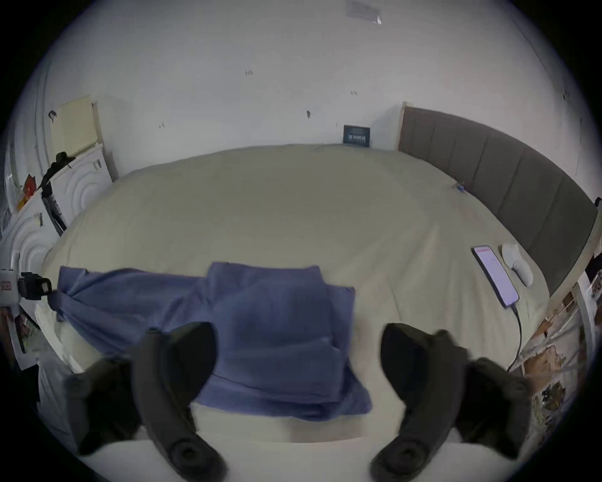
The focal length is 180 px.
The point at (193, 264) is less than 40 centimetres from camera, true? (yes/no)
=> yes
How much is the distance from the point at (210, 163) to the point at (430, 128)? Use cm.
=> 105.8
The point at (261, 178) vs the point at (430, 128): is the first one nearer the camera? (yes/no)
=> yes
am i right that the point at (408, 145) is further from camera than the point at (210, 163)
(yes/no)
=> yes
Give me the range from the camera to the point at (273, 214). Use cm.
=> 36.5
Tell me if the point at (197, 99) is nearer to the camera than 50 centimetres. (yes/no)
=> no
